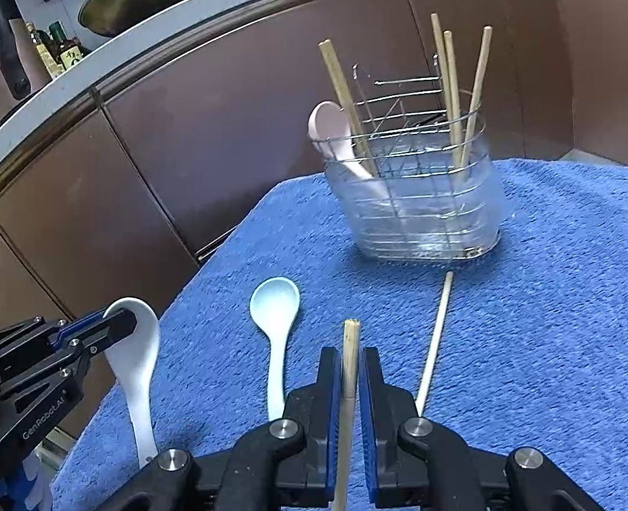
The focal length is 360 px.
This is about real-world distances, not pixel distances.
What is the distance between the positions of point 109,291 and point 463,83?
81.9 centimetres

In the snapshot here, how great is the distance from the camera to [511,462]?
2.41 inches

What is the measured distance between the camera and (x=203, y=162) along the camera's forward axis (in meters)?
0.537

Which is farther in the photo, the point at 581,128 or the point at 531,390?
the point at 581,128

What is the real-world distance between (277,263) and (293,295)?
0.295ft

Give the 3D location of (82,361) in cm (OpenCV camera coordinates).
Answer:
(-13.7, 6.0, 17.2)

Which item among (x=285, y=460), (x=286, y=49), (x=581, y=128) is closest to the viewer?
(x=285, y=460)

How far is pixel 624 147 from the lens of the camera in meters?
0.763

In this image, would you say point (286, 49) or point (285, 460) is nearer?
point (285, 460)

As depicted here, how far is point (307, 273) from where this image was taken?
0.375 metres

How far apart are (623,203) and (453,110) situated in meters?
0.214

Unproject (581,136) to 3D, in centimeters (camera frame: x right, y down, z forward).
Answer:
(88.6, -41.6, 91.0)

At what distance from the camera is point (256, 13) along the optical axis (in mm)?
461

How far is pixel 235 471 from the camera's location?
6.5 cm

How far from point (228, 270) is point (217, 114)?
0.252 metres

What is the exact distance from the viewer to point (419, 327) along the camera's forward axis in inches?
10.58

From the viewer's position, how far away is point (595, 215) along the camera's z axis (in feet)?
0.880

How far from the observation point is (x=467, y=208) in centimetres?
26.0

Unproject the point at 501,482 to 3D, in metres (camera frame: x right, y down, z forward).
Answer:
(0.041, 0.051, 0.060)

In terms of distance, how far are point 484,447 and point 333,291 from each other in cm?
20.0

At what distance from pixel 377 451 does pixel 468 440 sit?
15.4 cm

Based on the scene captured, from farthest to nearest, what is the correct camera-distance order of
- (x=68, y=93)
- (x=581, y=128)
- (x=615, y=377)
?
(x=581, y=128)
(x=68, y=93)
(x=615, y=377)

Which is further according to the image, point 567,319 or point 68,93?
point 68,93
